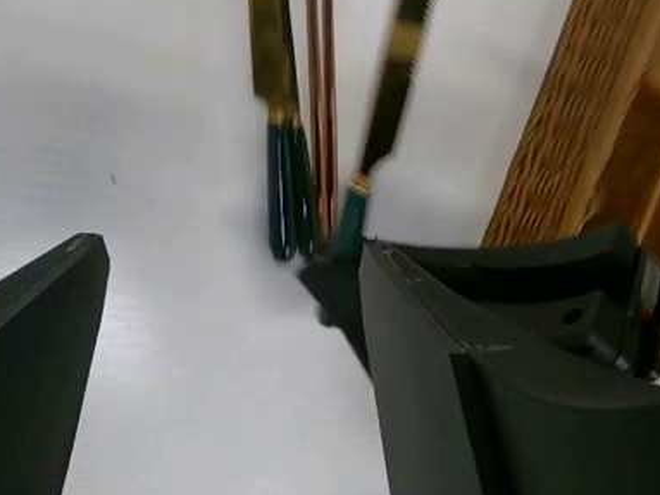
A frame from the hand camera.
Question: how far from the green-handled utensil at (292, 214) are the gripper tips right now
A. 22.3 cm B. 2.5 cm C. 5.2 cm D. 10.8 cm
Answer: A. 22.3 cm

